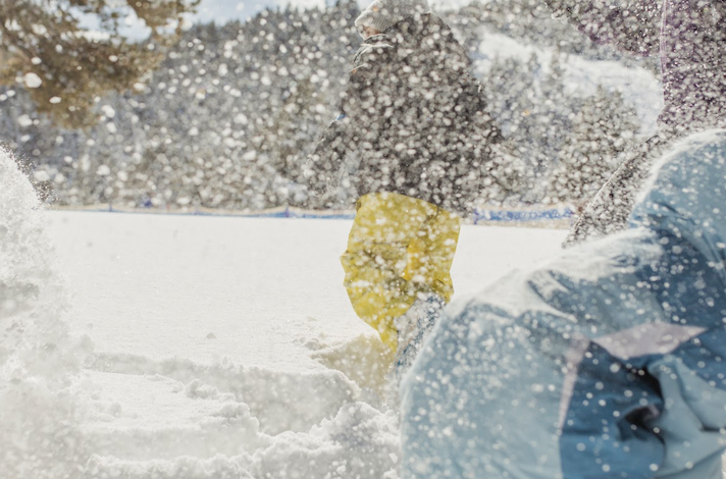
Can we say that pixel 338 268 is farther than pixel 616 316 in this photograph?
Yes

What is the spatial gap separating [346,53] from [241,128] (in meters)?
15.0

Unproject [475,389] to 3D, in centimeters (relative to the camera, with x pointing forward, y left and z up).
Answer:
(99, -17, -23)

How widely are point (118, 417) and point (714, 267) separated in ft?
5.82

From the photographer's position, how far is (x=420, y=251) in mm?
2640

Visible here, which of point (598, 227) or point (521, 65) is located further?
point (521, 65)

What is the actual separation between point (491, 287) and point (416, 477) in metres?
0.33

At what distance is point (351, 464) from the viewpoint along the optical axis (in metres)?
1.81

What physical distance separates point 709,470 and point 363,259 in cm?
161

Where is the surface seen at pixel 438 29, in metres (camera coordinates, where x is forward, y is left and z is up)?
(2.78, -0.34, 0.94)

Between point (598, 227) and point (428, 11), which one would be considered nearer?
point (598, 227)

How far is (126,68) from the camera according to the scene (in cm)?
953

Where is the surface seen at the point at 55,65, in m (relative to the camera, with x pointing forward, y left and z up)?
(9.18, 4.60, 2.60)

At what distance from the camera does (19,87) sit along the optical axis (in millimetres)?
10284

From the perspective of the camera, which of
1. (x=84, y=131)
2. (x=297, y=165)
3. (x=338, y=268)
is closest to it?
(x=338, y=268)

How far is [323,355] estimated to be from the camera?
9.20 ft

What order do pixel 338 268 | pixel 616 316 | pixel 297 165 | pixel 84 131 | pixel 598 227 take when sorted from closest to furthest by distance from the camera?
1. pixel 616 316
2. pixel 598 227
3. pixel 338 268
4. pixel 84 131
5. pixel 297 165

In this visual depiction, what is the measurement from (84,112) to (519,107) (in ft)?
212

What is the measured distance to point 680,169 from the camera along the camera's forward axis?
112 cm

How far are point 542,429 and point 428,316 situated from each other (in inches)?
53.2

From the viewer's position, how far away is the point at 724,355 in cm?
104

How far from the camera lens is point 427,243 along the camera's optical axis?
105 inches

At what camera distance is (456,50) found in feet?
9.19
